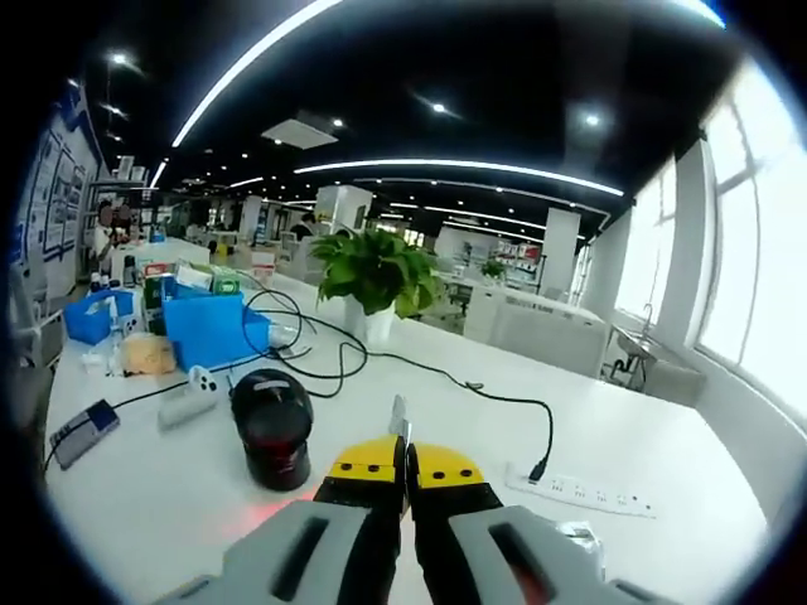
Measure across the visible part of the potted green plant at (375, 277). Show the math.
True span ≈ 27.6 cm
Endpoints: (336, 235), (409, 314)
Apparent span = √((409 − 336)² + (314 − 235)²) = 108 px
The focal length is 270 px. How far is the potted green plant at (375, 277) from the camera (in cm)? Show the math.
Distance from the camera = focal length × true span / apparent span = 270 × 27.6 / 108 = 69.0 cm
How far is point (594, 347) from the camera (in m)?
0.816
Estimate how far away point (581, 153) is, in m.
2.470
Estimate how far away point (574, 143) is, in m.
2.329
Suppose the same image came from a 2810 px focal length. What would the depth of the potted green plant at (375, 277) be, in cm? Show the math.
Distance from the camera = focal length × true span / apparent span = 2810 × 27.6 / 108 = 718.1 cm
